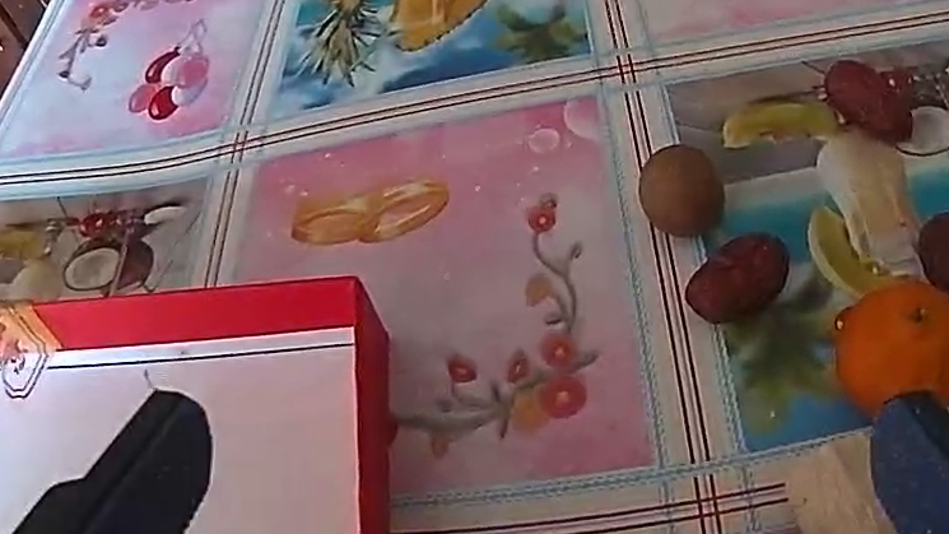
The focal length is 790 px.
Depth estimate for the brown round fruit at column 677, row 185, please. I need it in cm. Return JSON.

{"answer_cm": 19.9}

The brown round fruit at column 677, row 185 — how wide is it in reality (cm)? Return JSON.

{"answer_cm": 2.1}

